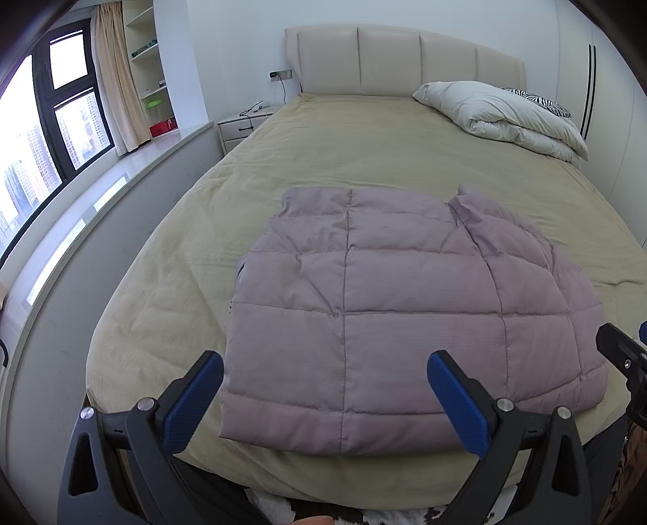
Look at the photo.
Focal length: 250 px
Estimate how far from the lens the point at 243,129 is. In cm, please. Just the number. 159.0
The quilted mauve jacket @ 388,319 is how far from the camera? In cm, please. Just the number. 22.0
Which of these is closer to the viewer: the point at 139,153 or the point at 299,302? point at 299,302
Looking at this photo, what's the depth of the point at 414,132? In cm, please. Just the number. 81.4
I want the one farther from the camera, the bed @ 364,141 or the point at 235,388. bed @ 364,141
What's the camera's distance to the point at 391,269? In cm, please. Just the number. 24.4
